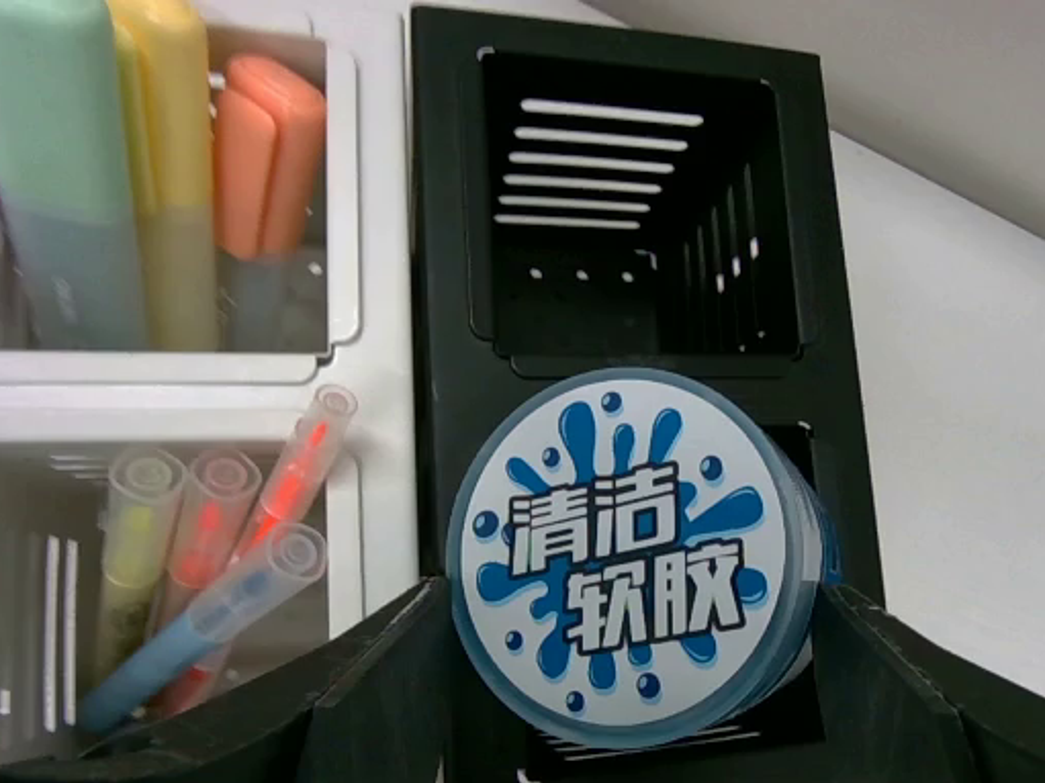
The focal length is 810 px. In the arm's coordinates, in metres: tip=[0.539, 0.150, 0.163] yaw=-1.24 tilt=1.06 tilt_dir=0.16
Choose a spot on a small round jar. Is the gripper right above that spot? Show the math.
Small round jar: at (637, 555)
Spot straight below the gripper: (633, 599)
Error right in the image ≈ -0.002 m
Error up in the image ≈ 0.008 m
Image right, in the arm's axes = (cos(yaw), sin(yaw)) = (cos(-1.24), sin(-1.24)) = (0.325, -0.946)
Image up, in the arm's axes = (-sin(yaw), cos(yaw)) = (0.946, 0.325)
Move = error right * image right + error up * image up = -0.002 * (0.325, -0.946) + 0.008 * (0.946, 0.325) = (0.007, 0.004) m
Goal = tip + move = (0.539, 0.150) + (0.007, 0.004) = (0.546, 0.154) m
Length of the move = sqrt(0.007^2 + 0.004^2) = 0.008 m
Lined up (within 0.02 m)? 0.008 < 0.02, so yes
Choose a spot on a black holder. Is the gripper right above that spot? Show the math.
Black holder: at (802, 246)
Spot straight below the gripper: (633, 599)
Error right in the image ≈ 0.053 m
Error up in the image ≈ 0.091 m
Image right, in the arm's axes = (cos(yaw), sin(yaw)) = (cos(-1.24), sin(-1.24)) = (0.325, -0.946)
Image up, in the arm's axes = (-sin(yaw), cos(yaw)) = (0.946, 0.325)
Move = error right * image right + error up * image up = 0.053 * (0.325, -0.946) + 0.091 * (0.946, 0.325) = (0.103, -0.021) m
Goal = tip + move = (0.539, 0.150) + (0.103, -0.021) = (0.642, 0.129) m
Length of the move = sqrt(0.103^2 + (-0.021)^2) = 0.105 m
Lined up (within 0.02 m)? 0.105 >= 0.02, so no
